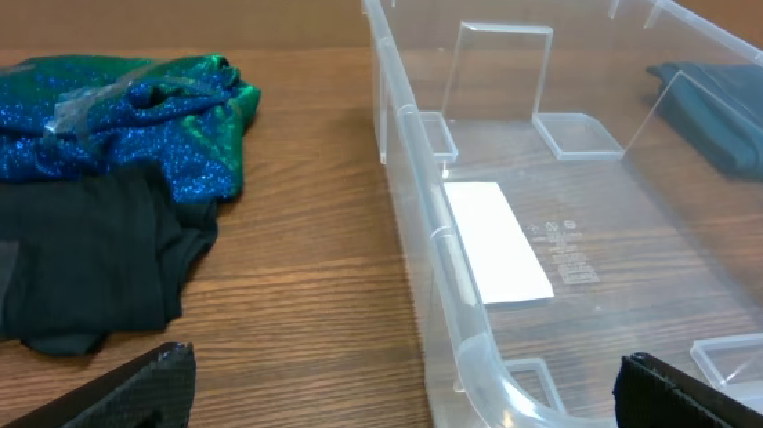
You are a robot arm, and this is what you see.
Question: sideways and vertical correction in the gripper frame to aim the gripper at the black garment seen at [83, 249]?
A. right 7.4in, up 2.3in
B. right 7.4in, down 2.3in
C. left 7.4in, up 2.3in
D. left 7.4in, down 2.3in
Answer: D.

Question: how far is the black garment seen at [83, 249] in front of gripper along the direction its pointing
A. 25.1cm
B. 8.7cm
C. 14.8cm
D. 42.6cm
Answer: C.

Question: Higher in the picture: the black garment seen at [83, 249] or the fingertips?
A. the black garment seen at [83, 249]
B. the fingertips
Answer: A.

